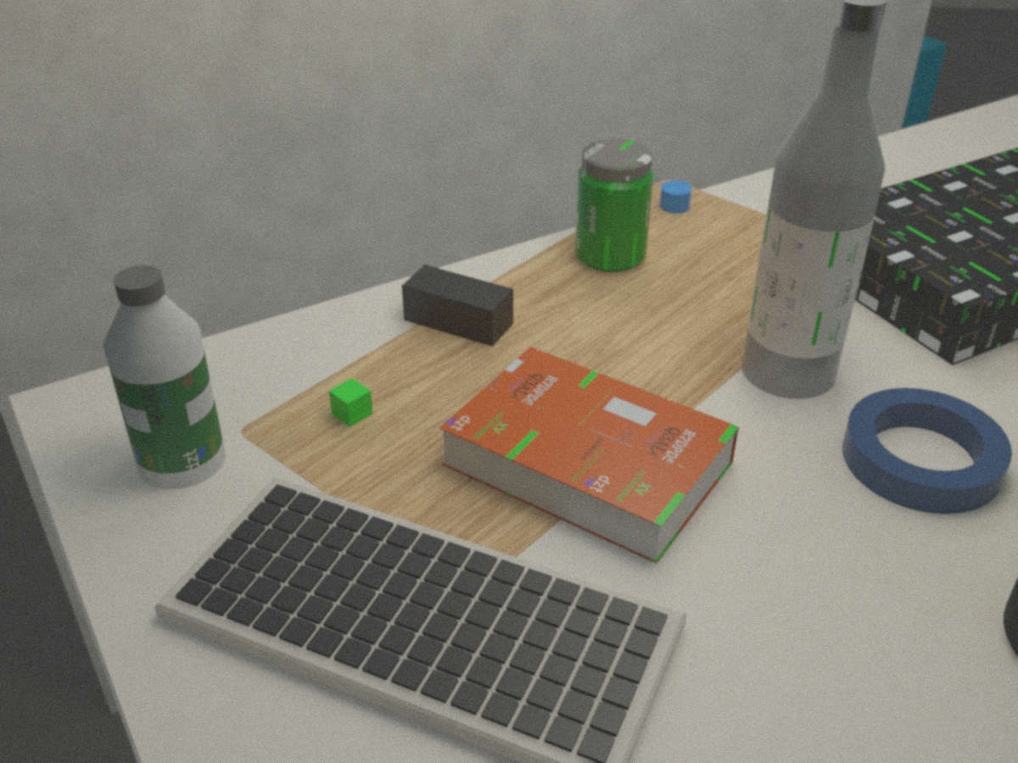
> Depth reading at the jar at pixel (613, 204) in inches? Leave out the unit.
37.3
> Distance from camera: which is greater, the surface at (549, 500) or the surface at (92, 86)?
surface at (92, 86)
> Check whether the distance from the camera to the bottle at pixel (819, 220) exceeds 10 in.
yes
